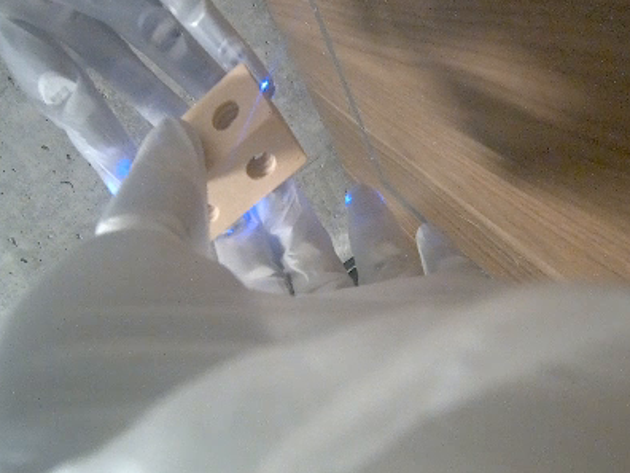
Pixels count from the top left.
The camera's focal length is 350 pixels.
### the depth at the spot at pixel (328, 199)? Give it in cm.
76.2 centimetres

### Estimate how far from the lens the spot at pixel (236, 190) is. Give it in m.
0.129 metres

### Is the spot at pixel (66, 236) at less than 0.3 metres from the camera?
No

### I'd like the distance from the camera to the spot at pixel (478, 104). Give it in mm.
204 millimetres

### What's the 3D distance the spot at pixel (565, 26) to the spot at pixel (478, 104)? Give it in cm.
7.3 centimetres

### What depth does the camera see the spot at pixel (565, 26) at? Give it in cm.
13.1 centimetres

